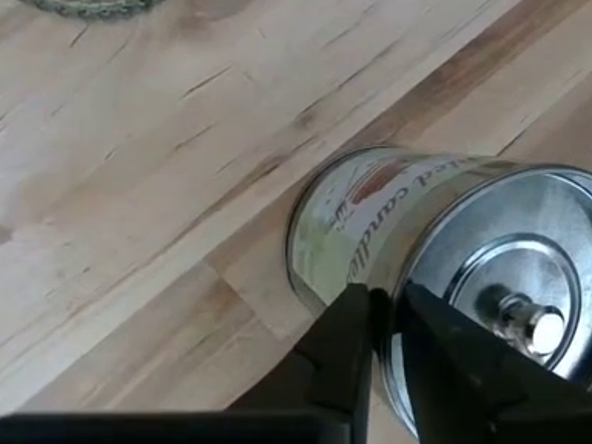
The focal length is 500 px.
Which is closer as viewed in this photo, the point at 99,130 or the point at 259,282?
the point at 99,130

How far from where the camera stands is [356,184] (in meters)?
0.135

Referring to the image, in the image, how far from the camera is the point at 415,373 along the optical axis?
87mm

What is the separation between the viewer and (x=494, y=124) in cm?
17.3

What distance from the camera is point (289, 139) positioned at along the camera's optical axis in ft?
0.528

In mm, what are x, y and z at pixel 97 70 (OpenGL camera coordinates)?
(-56, 43, -146)

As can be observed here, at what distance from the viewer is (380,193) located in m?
0.121

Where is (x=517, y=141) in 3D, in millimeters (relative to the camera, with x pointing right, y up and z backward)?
(82, 30, -177)

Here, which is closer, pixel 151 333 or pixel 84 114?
pixel 84 114

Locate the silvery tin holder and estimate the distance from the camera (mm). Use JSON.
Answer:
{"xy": [358, 225], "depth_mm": 121}

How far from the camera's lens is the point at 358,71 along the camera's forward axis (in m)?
0.160

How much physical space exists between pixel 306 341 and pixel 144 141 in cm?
10.0

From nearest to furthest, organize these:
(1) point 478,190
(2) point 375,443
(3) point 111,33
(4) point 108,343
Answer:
(1) point 478,190 < (3) point 111,33 < (4) point 108,343 < (2) point 375,443

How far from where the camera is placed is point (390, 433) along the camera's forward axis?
0.198m

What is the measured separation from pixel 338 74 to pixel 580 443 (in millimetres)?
137

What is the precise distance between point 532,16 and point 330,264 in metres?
0.118

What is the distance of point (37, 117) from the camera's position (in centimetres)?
14.6

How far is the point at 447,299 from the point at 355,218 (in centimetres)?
3.2
